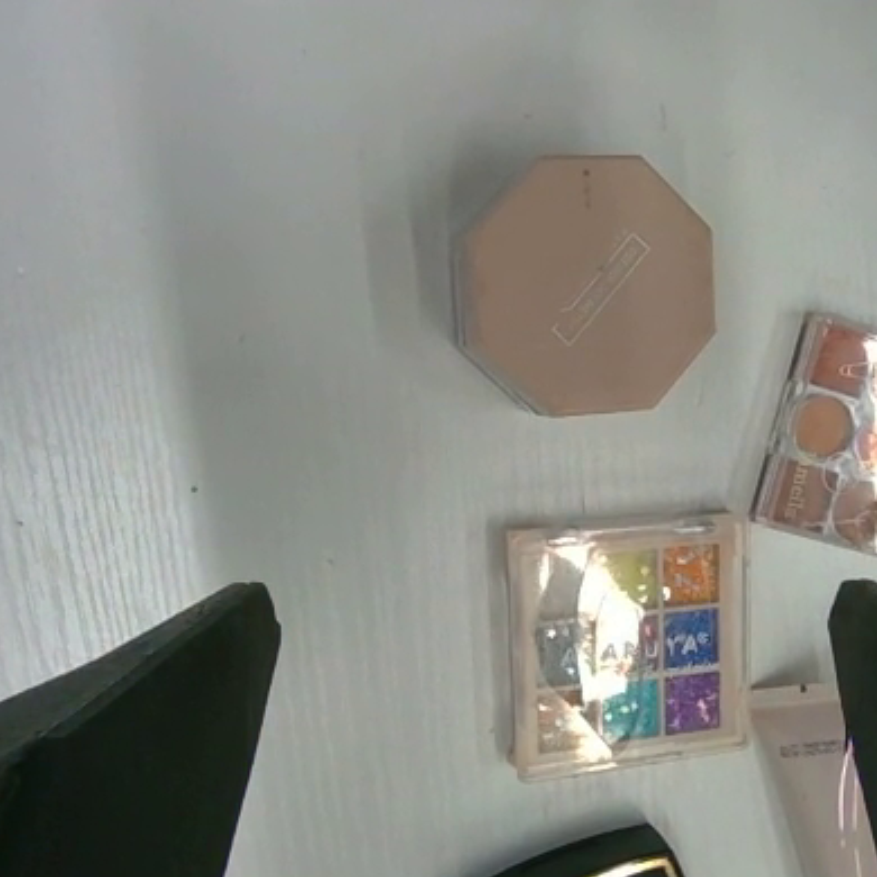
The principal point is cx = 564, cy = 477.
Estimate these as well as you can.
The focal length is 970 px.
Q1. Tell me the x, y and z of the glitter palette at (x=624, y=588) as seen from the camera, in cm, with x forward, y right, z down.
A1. (27.7, 1.7, 3.1)

